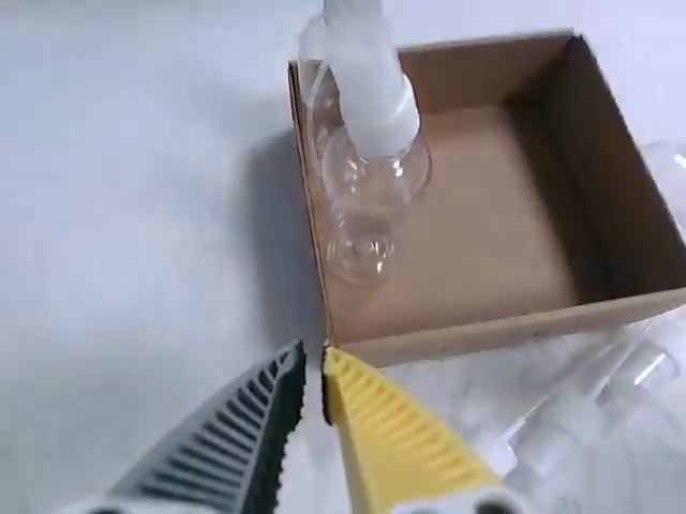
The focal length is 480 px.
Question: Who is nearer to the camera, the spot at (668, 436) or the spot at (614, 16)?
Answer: the spot at (668, 436)

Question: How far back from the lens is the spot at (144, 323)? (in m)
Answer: 0.242 m

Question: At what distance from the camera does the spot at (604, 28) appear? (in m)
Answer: 0.322 m

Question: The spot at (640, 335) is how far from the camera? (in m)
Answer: 0.241 m

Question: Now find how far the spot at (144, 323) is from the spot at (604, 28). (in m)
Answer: 0.339 m

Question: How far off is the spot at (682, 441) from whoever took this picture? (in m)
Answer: 0.228 m

